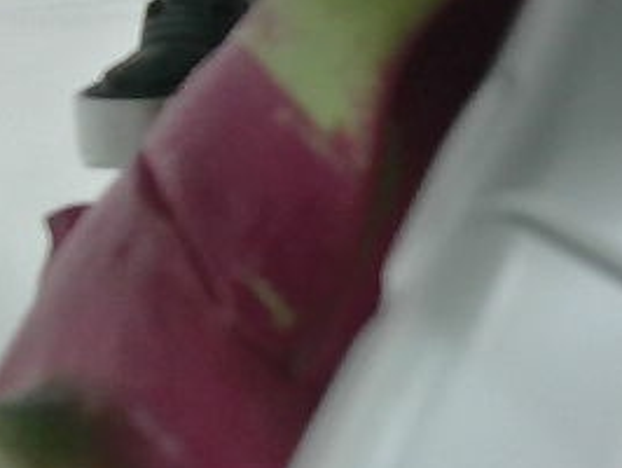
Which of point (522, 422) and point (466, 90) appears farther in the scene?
point (466, 90)

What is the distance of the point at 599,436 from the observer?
7.8cm

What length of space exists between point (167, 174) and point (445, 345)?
0.044m

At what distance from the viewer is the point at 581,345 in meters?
0.079

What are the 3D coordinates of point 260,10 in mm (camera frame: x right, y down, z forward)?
(-5, -24, 114)

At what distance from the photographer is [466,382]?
0.077 metres

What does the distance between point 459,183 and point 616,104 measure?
0.044 ft

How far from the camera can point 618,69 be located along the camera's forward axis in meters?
0.082

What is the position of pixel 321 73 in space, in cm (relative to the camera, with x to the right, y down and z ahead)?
(0.1, -1.6, 10.6)

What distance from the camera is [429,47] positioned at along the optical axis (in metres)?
0.107

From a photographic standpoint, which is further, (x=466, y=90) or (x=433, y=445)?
(x=466, y=90)

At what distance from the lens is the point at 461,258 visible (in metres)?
0.081

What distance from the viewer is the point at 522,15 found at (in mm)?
90

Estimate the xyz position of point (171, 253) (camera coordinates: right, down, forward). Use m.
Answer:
(-0.014, 0.002, 0.110)

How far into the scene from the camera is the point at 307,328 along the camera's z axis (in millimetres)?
108

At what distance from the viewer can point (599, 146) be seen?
81mm

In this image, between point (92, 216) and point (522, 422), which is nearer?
point (522, 422)

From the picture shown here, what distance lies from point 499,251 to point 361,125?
3.0 cm

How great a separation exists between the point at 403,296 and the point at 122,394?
0.125 feet
